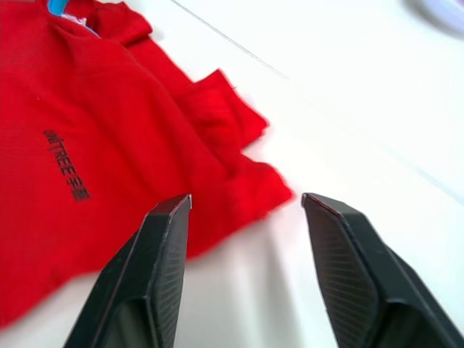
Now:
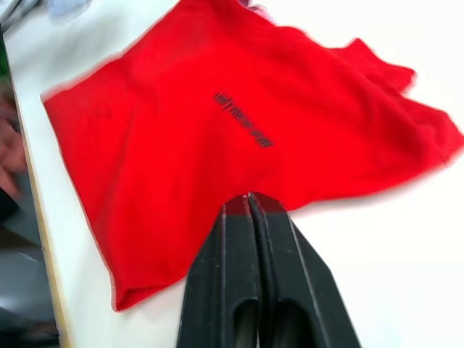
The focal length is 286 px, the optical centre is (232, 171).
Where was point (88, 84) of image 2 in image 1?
out of view
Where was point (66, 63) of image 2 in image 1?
out of view
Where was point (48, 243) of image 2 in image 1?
out of view
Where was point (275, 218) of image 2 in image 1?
on the gripper
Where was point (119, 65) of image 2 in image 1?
out of view
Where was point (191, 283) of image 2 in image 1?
on the gripper
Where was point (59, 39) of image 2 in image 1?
out of view
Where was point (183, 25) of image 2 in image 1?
out of view
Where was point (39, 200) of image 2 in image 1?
out of view
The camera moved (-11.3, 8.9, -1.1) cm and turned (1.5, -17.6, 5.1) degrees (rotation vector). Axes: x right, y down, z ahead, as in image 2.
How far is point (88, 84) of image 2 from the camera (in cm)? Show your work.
Same point in image 1: out of view, so can't triangulate
Depth ≈ 26.1 cm
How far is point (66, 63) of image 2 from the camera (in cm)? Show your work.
Same point in image 1: out of view, so can't triangulate
Depth ≈ 35.3 cm
